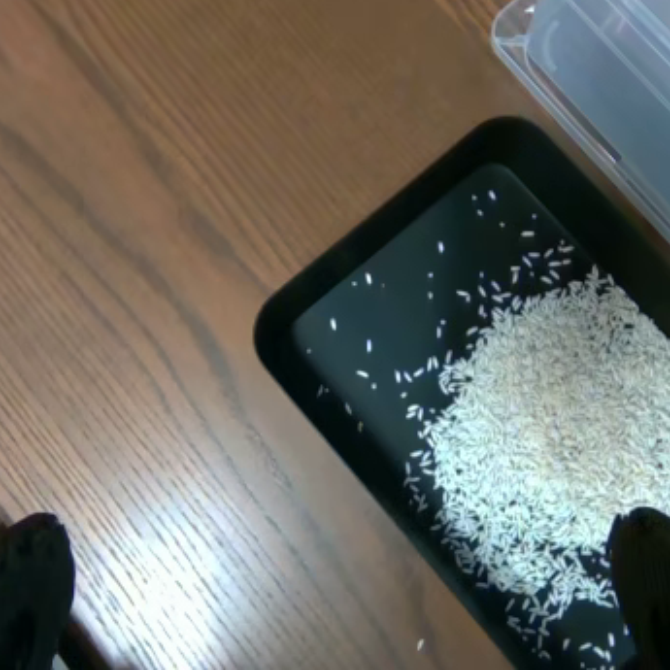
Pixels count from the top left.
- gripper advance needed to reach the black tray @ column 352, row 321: 243 millimetres
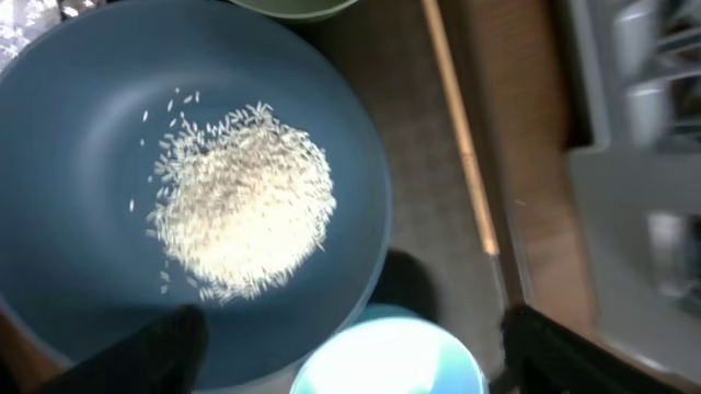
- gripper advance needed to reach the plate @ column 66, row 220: 110 millimetres
